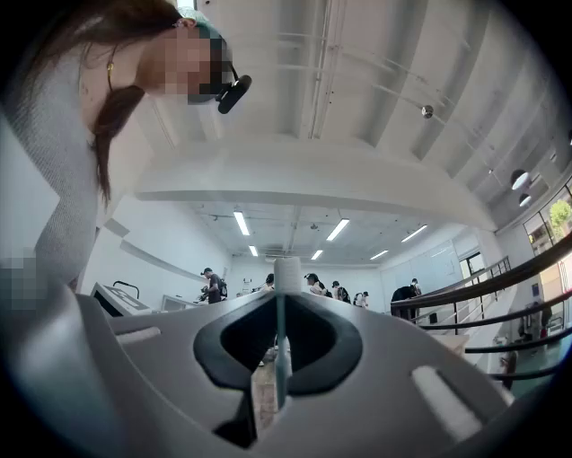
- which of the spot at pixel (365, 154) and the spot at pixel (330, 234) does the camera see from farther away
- The spot at pixel (330, 234).
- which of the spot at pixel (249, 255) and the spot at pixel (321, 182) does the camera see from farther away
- The spot at pixel (249, 255).
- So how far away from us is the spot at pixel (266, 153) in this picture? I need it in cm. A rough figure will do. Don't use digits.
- One hundred fifty-nine centimetres.
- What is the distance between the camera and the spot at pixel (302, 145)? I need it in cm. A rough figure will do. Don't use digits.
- One hundred seventy centimetres.
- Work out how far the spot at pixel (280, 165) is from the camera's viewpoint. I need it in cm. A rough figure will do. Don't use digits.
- One hundred forty-nine centimetres.
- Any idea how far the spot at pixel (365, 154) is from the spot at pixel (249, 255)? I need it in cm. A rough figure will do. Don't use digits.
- Five hundred twenty-one centimetres.
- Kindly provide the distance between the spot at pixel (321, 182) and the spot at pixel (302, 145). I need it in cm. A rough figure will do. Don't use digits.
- Seventy-three centimetres.
